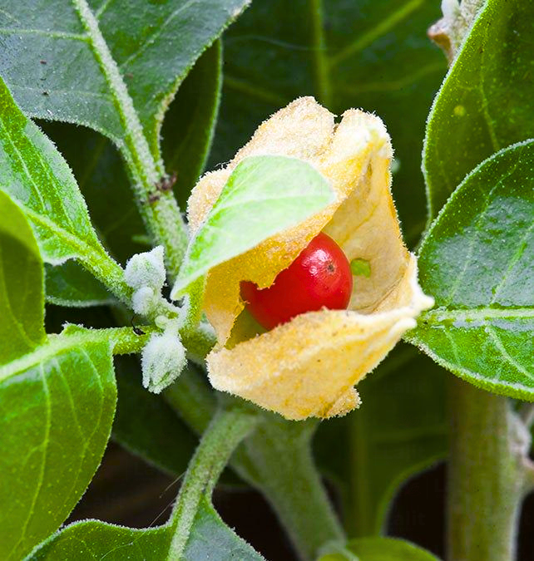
(1) Edge to edge, how wide is the papery husk @ <360, 232>?
Solution: 0.6 in
(2) Where along the depth axis is the ripe red fruit, counting from the camera?
Solution: 3.6 in
